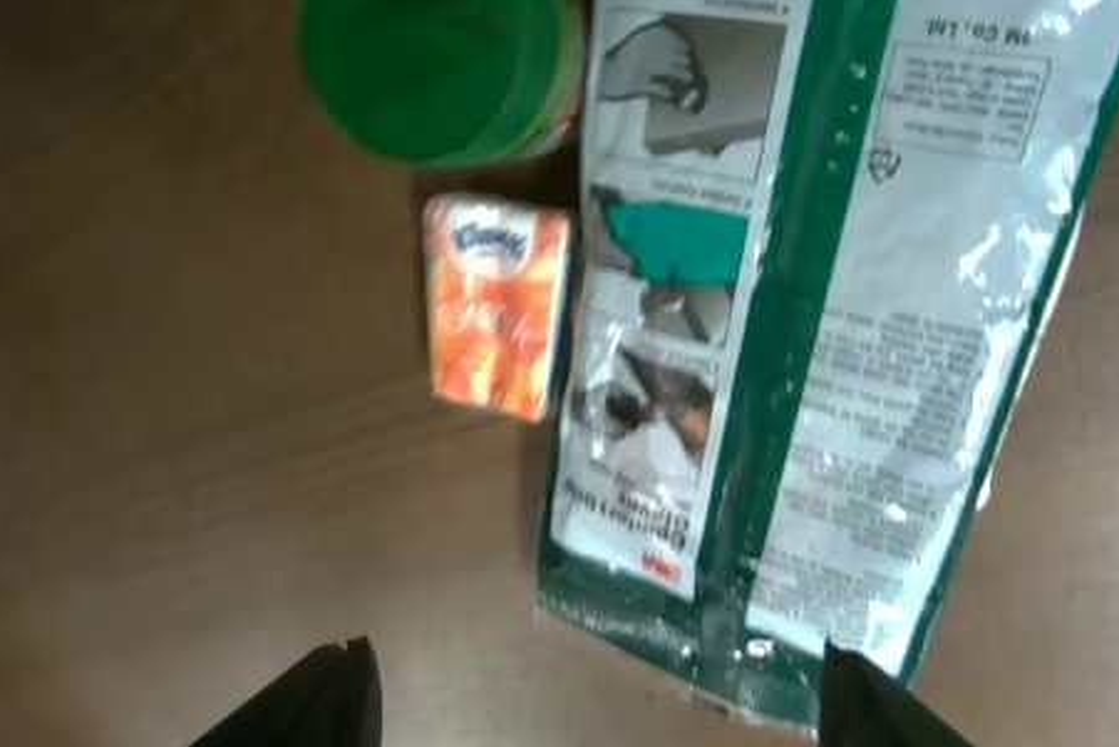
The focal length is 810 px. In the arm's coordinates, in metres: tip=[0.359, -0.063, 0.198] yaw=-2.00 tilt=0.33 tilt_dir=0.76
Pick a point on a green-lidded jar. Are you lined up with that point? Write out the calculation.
Green-lidded jar: at (440, 33)
Where the gripper would land: (741, 364)
Error right in the image ≈ -0.073 m
Error up in the image ≈ 0.088 m
Image right, in the arm's axes = (cos(yaw), sin(yaw)) = (cos(-2.00), sin(-2.00)) = (-0.416, -0.909)
Image up, in the arm's axes = (-sin(yaw), cos(yaw)) = (0.909, -0.416)
Move = error right × image right + error up × image up = -0.073 × (-0.416, -0.909) + 0.088 × (0.909, -0.416) = (0.110, 0.030) m
Target = tip + move = (0.359, -0.063) + (0.110, 0.030) = (0.469, -0.033) m
Distance to move = √(0.110² + 0.030²) = 0.114 m
Lined up (within 0.02 m)? 0.114 ≥ 0.02, so no
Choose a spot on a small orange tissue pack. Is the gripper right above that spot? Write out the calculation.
Small orange tissue pack: at (494, 239)
Where the gripper would land: (741, 364)
Error right in the image ≈ -0.087 m
Error up in the image ≈ 0.031 m
Image right, in the arm's axes = (cos(yaw), sin(yaw)) = (cos(-2.00), sin(-2.00)) = (-0.416, -0.909)
Image up, in the arm's axes = (-sin(yaw), cos(yaw)) = (0.909, -0.416)
Move = error right × image right + error up × image up = -0.087 × (-0.416, -0.909) + 0.031 × (0.909, -0.416) = (0.064, 0.066) m
Target = tip + move = (0.359, -0.063) + (0.064, 0.066) = (0.423, 0.003) m
Distance to move = √(0.064² + 0.066²) = 0.092 m
Lined up (within 0.02 m)? 0.092 ≥ 0.02, so no
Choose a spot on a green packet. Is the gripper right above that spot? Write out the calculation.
Green packet: at (852, 105)
Where the gripper would land: (741, 364)
Error right in the image ≈ 0.024 m
Error up in the image ≈ 0.072 m
Image right, in the arm's axes = (cos(yaw), sin(yaw)) = (cos(-2.00), sin(-2.00)) = (-0.416, -0.909)
Image up, in the arm's axes = (-sin(yaw), cos(yaw)) = (0.909, -0.416)
Move = error right × image right + error up × image up = 0.024 × (-0.416, -0.909) + 0.072 × (0.909, -0.416) = (0.055, -0.052) m
Target = tip + move = (0.359, -0.063) + (0.055, -0.052) = (0.414, -0.115) m
Distance to move = √(0.055² + (-0.052)²) = 0.076 m
Lined up (within 0.02 m)? 0.076 ≥ 0.02, so no
